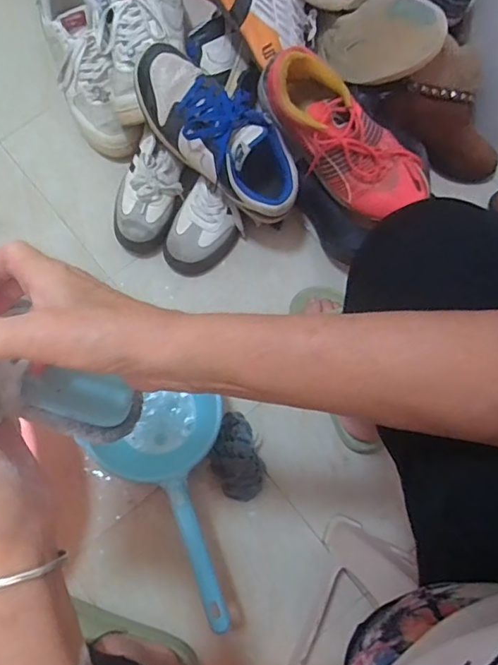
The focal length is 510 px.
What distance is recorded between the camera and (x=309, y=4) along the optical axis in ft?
2.558

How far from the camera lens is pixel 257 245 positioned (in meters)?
0.827

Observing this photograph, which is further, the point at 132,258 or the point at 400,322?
the point at 132,258

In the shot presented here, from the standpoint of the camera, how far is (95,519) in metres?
0.723

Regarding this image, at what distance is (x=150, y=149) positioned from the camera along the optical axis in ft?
2.521

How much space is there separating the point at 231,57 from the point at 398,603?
0.765 m

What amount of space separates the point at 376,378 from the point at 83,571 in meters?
0.615

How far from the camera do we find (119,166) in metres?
0.820

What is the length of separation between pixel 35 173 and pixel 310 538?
71.5 cm

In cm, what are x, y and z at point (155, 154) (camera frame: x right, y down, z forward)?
(-14.1, -26.4, 76.8)

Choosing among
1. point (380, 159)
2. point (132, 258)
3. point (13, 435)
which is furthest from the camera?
point (132, 258)

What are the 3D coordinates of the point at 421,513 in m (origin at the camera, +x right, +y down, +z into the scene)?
(0.141, 0.149, 0.426)

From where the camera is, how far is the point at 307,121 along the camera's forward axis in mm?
672

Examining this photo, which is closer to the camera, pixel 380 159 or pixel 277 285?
pixel 380 159

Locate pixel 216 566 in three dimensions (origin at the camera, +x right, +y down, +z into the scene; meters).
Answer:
(-0.048, 0.336, 0.727)

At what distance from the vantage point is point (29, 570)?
0.251 metres

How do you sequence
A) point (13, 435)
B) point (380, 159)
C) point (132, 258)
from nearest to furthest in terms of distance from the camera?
point (13, 435), point (380, 159), point (132, 258)

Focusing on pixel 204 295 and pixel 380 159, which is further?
pixel 204 295

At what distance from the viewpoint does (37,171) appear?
830 millimetres

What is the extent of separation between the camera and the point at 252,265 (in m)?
0.813

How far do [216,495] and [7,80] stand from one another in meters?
0.768

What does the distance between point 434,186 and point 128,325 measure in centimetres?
77.4

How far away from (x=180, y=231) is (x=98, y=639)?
0.557 meters
